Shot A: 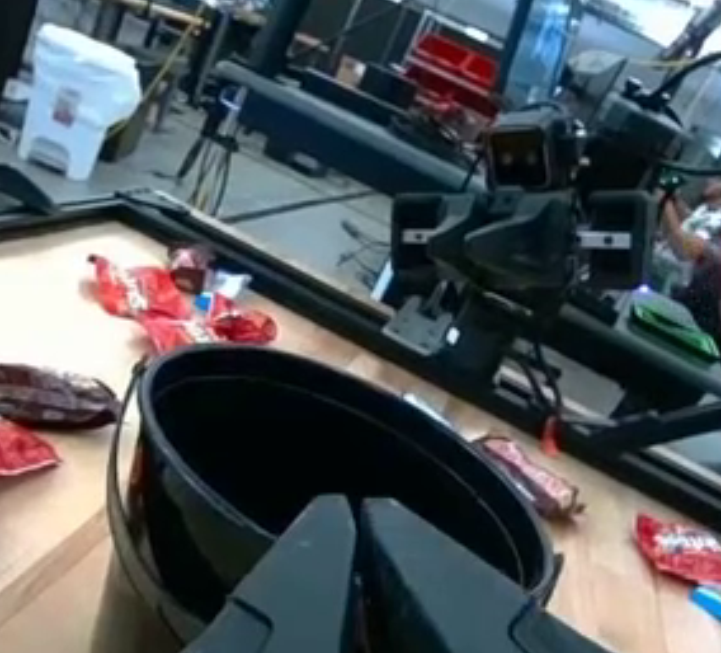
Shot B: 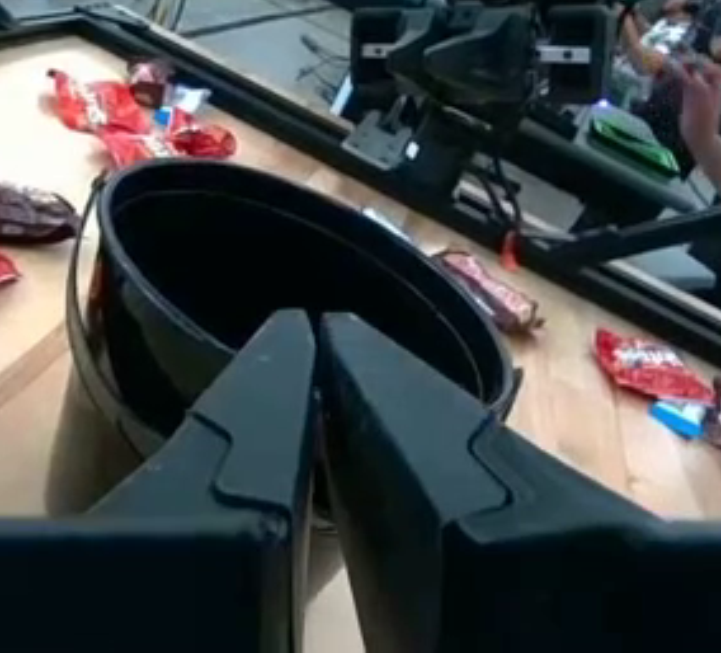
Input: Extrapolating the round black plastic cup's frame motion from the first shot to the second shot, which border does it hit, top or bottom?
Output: top
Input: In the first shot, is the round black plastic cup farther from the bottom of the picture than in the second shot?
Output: no
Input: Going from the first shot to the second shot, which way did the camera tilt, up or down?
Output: down
